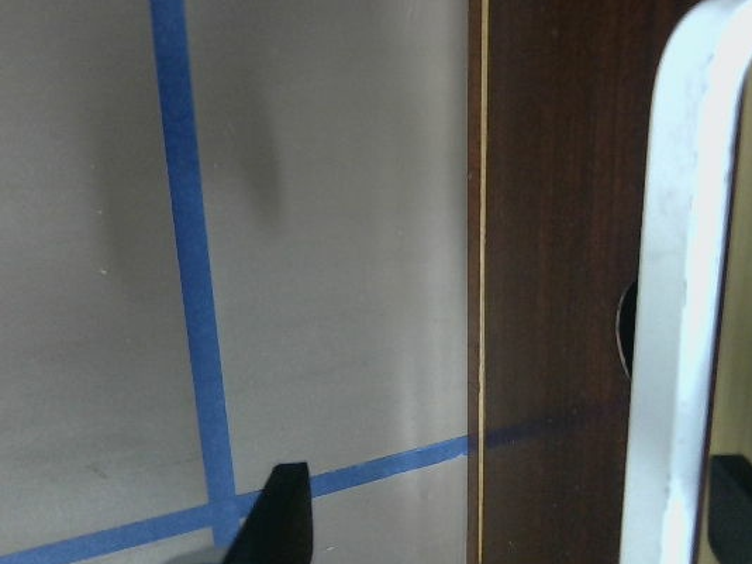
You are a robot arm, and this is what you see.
> If the end effector should aim straight at the handle at (683,295), what in-plane move is needed (centimeters)?
Before approaching the handle at (683,295), the arm must first move 2.8cm to the right and 5.3cm up.
> Tell me the distance from the viewpoint to the handle at (683,295). I need it in centimeters.
Judging by eye, the handle at (683,295) is 11.4cm from the camera.
